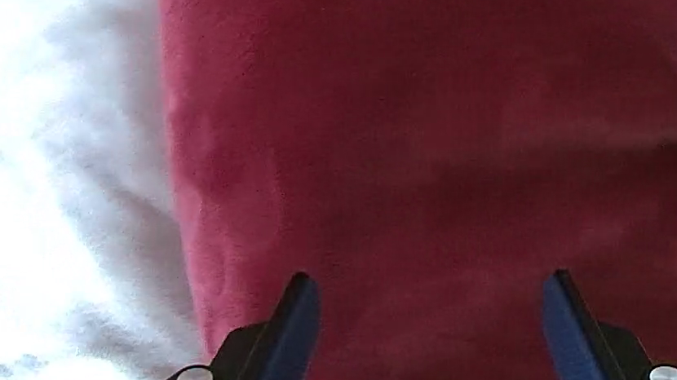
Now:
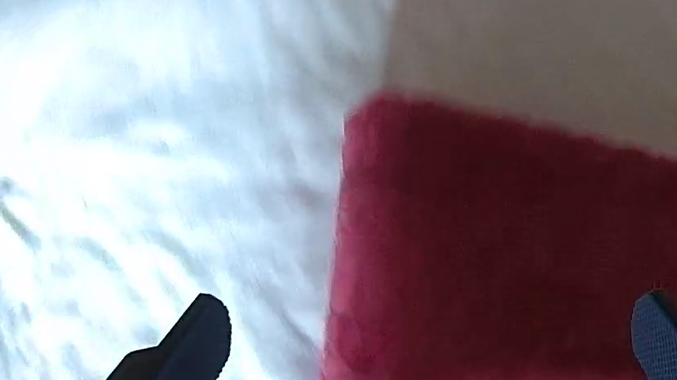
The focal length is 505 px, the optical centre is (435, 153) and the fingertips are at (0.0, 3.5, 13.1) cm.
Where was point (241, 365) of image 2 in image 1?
[73, 270]
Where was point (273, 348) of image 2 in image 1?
[110, 233]
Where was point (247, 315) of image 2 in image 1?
[67, 198]
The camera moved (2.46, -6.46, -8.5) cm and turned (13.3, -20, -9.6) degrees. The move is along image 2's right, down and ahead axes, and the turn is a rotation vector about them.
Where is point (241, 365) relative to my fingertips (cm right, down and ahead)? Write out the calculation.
Match in image 1: (73, 270)
Lens distortion: too large to triangulate
Depth ≈ 30.4 cm
Right of the camera ≈ -13.2 cm
Down from the camera ≈ 14.4 cm
Offset = (right, down, depth) - fingertips = (-13.2, 14.4, 30.4) - (0.0, 3.5, 13.1) = (-13.2, 10.9, 17.3) cm
Between the fingers? no
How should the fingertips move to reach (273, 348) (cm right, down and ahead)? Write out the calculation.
Match in image 1: (110, 233)
Lens distortion: too large to triangulate
Depth ≈ 31.1 cm
Right of the camera ≈ -10.9 cm
Down from the camera ≈ 13.2 cm
Offset = (right, down, depth) - fingertips = (-10.9, 13.2, 31.1) - (0.0, 3.5, 13.1) = (-10.9, 9.7, 18.0) cm
Between the fingers? no
